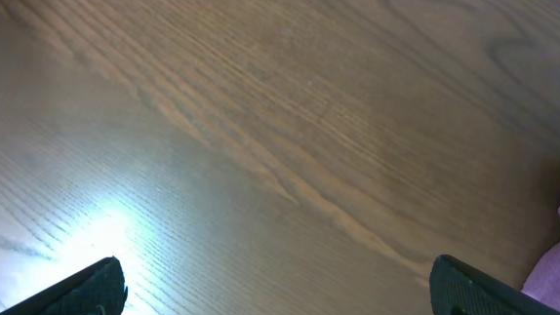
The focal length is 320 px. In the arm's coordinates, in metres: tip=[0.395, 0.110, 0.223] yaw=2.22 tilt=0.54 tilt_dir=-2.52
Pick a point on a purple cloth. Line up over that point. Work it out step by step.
Purple cloth: at (555, 285)
Going straight down, the gripper lands at: (269, 225)
Gap right in the picture ≈ 0.282 m
Gap up in the picture ≈ -0.057 m
Picture right, in the arm's axes = (cos(yaw), sin(yaw)) = (cos(2.22), sin(2.22)) = (-0.605, 0.797)
Picture up, in the arm's axes = (-sin(yaw), cos(yaw)) = (-0.797, -0.605)
Move = gap right × picture right + gap up × picture up = 0.282 × (-0.605, 0.797) + (-0.057) × (-0.797, -0.605) = (-0.125, 0.259) m
Goal = tip + move = (0.395, 0.110) + (-0.125, 0.259) = (0.270, 0.369) m
Length of the move = √((-0.125)² + 0.259²) = 0.288 m
Lined up to begin with (within 0.02 m)? 0.288 ≥ 0.02, so no
